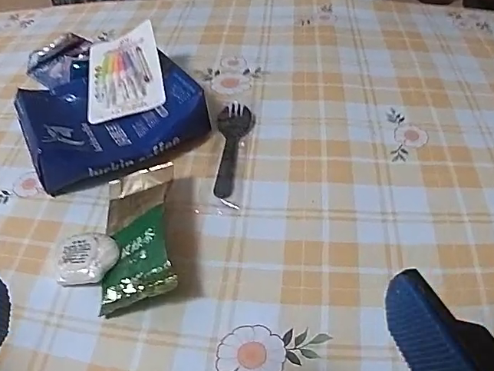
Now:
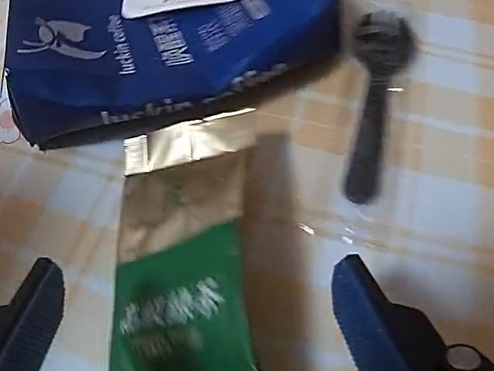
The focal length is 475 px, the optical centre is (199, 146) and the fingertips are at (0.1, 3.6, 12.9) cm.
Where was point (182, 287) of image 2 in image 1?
[138, 237]
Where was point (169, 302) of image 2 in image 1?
[132, 243]
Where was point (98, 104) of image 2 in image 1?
[87, 165]
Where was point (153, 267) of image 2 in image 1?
[125, 233]
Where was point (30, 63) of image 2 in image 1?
[50, 147]
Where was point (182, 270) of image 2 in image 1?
[137, 231]
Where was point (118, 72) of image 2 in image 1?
[93, 150]
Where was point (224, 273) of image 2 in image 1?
[155, 226]
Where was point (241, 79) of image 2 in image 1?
[156, 147]
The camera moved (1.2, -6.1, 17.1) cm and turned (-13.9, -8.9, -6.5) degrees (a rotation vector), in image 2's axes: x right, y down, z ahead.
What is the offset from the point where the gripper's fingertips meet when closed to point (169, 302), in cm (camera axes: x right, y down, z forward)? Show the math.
In image 1: (132, 243)
Lens distortion: small
Without the rotation = (132, 243) rotated by (13.9, 8.9, 6.5) degrees = (203, 122)
Shift in y = 122 - 302 = -180 px
Pixels from centre = 122 - 146 = -24 px
Depth = (focal length · move down - pixels from centre · move ahead) / shift = (475 · (-6.1) - (-24) · 17.1) / (-180) = (-2897.5 - (-410.4)) / (-180) = -2487.1 / (-180) = 13.8 cm
Right of the camera ≈ -0.9 cm
Down from the camera ≈ 4.7 cm
Offset = (right, down, depth) - fingertips = (-0.9, 4.7, 13.8) - (0.1, 3.6, 12.9) = (-1.0, 1.1, 0.9) cm
Between the fingers? maybe
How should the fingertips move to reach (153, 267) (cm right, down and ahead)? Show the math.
In image 1: (125, 233)
Lens distortion: small
Without the rotation = (125, 233) rotated by (13.9, 8.9, 6.5) degrees = (197, 112)
Shift in y = 112 - 267 = -155 px
Pixels from centre = 112 - 146 = -34 px
Depth = (focal length · move down - pixels from centre · move ahead) / shift = (475 · (-6.1) - (-34) · 17.1) / (-155) = (-2897.5 - (-581.4)) / (-155) = -2316.1 / (-155) = 14.9 cm
Right of the camera = (x - centre x) · depth / focal length = (153 - 199) · 14.9 / 475 = -1.4 cm
Down from the camera = (y - centre y) · depth / focal length = (267 - 146) · 14.9 / 475 = 3.8 cm
Offset = (right, down, depth) - fingertips = (-1.4, 3.8, 14.9) - (0.1, 3.6, 12.9) = (-1.5, 0.2, 2.0) cm
Between the fingers? no
